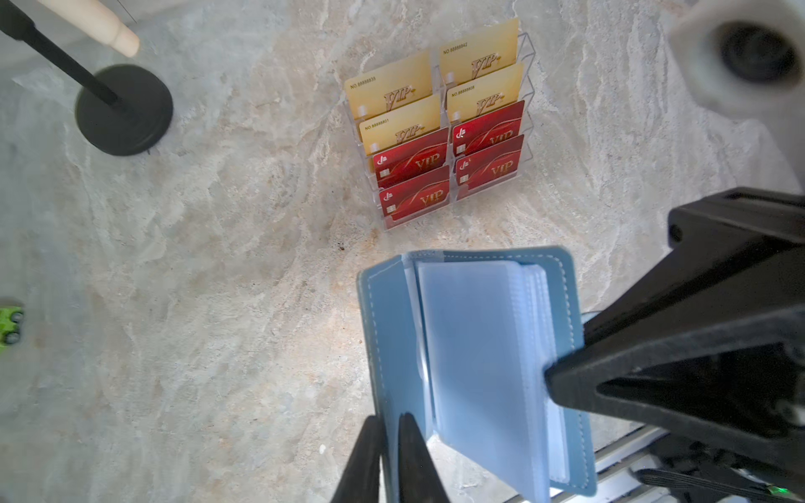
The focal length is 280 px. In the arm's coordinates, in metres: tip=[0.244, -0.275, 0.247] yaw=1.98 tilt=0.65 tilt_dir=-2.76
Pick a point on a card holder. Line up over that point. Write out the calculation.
Card holder: at (388, 340)
Where the gripper would land: (382, 353)
Offset right in the image ~ 0.001 m
Offset up in the image ~ 0.028 m
Image right, in the arm's axes = (cos(yaw), sin(yaw)) = (cos(1.98), sin(1.98)) = (-0.398, 0.917)
Image up, in the arm's axes = (-sin(yaw), cos(yaw)) = (-0.917, -0.398)
Move = offset right * image right + offset up * image up = 0.001 * (-0.398, 0.917) + 0.028 * (-0.917, -0.398) = (-0.026, -0.010) m
Target = tip + move = (0.244, -0.275) + (-0.026, -0.010) = (0.218, -0.285) m
Length of the move = sqrt((-0.026)**2 + (-0.010)**2) = 0.028 m
Lined up before the move (within 0.02 m)? 0.028 >= 0.02, so no
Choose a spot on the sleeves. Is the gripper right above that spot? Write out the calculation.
Sleeves: at (475, 348)
Where the gripper would land: (382, 353)
Offset right in the image ~ 0.037 m
Offset up in the image ~ 0.023 m
Image right, in the arm's axes = (cos(yaw), sin(yaw)) = (cos(1.98), sin(1.98)) = (-0.398, 0.917)
Image up, in the arm's axes = (-sin(yaw), cos(yaw)) = (-0.917, -0.398)
Move = offset right * image right + offset up * image up = 0.037 * (-0.398, 0.917) + 0.023 * (-0.917, -0.398) = (-0.036, 0.025) m
Target = tip + move = (0.244, -0.275) + (-0.036, 0.025) = (0.208, -0.250) m
Length of the move = sqrt((-0.036)**2 + 0.025**2) = 0.044 m
Lined up (within 0.02 m)? 0.044 >= 0.02, so no
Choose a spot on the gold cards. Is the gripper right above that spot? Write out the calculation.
Gold cards: at (392, 87)
Where the gripper would land: (382, 353)
Offset right in the image ~ 0.011 m
Offset up in the image ~ 0.247 m
Image right, in the arm's axes = (cos(yaw), sin(yaw)) = (cos(1.98), sin(1.98)) = (-0.398, 0.917)
Image up, in the arm's axes = (-sin(yaw), cos(yaw)) = (-0.917, -0.398)
Move = offset right * image right + offset up * image up = 0.011 * (-0.398, 0.917) + 0.247 * (-0.917, -0.398) = (-0.231, -0.088) m
Target = tip + move = (0.244, -0.275) + (-0.231, -0.088) = (0.013, -0.363) m
Length of the move = sqrt((-0.231)**2 + (-0.088)**2) = 0.247 m
Lined up (within 0.02 m)? 0.247 >= 0.02, so no
